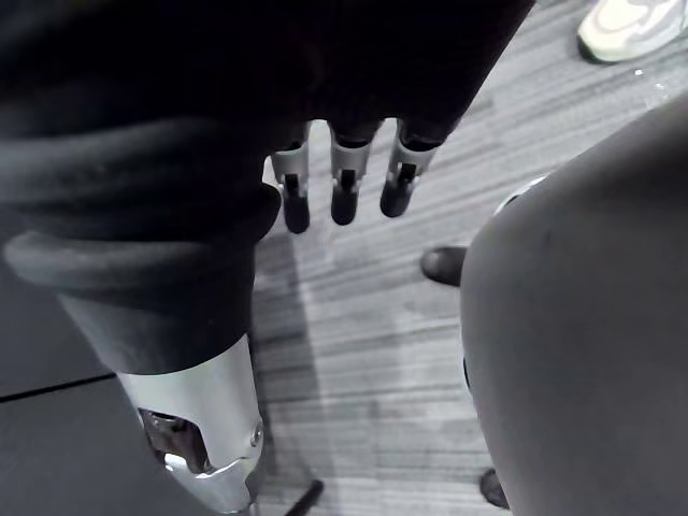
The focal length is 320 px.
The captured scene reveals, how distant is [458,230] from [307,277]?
0.325 meters

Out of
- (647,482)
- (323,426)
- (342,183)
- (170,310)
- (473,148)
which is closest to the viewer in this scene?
(170,310)

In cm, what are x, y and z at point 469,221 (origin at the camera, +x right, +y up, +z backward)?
(23.3, 8.4, -56.8)

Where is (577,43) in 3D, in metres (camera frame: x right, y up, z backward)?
(0.385, 0.362, -0.511)

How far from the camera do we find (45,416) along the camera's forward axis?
297 millimetres

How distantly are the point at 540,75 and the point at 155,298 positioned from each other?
2.236 feet

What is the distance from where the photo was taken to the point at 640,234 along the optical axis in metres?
0.109

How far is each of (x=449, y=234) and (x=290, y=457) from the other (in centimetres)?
59.3

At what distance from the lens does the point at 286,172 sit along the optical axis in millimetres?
132

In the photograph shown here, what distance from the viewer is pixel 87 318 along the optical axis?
0.207ft

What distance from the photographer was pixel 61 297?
0.200 feet

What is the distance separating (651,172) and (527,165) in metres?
0.493

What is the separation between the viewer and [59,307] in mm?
327

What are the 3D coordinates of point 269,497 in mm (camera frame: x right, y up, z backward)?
(-156, -530, -754)

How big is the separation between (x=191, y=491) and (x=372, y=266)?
1.888 feet

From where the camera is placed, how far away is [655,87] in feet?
1.524

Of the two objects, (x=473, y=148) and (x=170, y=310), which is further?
(x=473, y=148)

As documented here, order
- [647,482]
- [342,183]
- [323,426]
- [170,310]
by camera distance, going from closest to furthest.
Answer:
[170,310] < [647,482] < [342,183] < [323,426]

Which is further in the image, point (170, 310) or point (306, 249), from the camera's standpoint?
point (306, 249)

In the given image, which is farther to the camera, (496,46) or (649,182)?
(649,182)

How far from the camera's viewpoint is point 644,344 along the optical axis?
0.340 ft

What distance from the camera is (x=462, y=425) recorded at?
0.568 meters

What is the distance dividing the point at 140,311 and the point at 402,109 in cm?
7.7
